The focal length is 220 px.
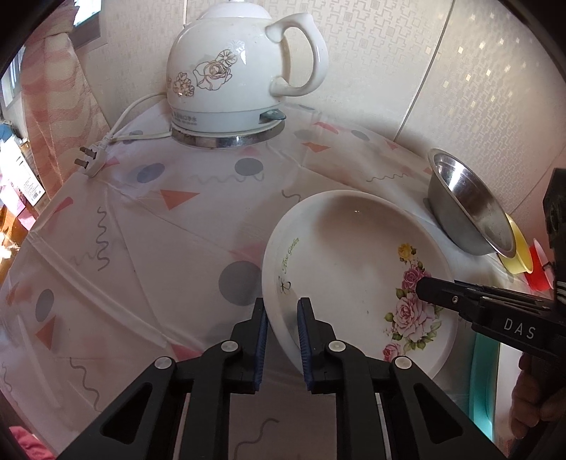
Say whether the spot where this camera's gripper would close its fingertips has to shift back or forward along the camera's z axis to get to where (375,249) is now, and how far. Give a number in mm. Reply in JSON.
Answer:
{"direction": "forward", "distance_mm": 34}

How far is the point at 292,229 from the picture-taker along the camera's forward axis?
14.1 centimetres

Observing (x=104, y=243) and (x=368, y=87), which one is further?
(x=368, y=87)

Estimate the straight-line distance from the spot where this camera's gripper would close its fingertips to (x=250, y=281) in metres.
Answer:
0.026

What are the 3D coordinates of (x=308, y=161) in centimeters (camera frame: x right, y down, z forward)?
(2.9, -9.2, 21.9)

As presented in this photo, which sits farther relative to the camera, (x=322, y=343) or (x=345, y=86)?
(x=345, y=86)

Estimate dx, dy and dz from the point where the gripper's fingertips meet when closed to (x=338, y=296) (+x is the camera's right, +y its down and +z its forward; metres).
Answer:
(0.039, -0.001, 0.010)

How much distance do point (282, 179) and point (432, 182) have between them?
0.181 meters

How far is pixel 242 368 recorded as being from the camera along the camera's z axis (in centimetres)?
6.9

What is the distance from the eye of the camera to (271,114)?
0.203 m

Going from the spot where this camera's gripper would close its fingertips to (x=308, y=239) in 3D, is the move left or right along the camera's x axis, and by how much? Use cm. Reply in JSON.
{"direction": "right", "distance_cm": 1.9}

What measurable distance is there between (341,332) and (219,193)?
0.474 ft

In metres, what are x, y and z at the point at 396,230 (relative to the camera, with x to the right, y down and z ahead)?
(0.098, -0.015, 0.167)

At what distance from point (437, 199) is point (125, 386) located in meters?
0.328

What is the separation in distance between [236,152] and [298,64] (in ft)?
0.640

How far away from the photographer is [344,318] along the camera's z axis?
133mm

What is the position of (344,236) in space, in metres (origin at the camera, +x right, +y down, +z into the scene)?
(0.049, -0.008, 0.164)

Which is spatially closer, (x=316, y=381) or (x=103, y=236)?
(x=316, y=381)

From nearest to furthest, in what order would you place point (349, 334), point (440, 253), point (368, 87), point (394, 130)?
point (349, 334) → point (440, 253) → point (368, 87) → point (394, 130)

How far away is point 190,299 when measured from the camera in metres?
0.127

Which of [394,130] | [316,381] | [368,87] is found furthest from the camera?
[394,130]

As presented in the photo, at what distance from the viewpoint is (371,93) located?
0.254 meters

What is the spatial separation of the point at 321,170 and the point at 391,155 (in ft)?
0.477

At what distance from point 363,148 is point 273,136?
0.125 meters

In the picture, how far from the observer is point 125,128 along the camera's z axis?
22.2 cm

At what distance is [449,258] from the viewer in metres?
0.183

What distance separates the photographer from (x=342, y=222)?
16.5 cm
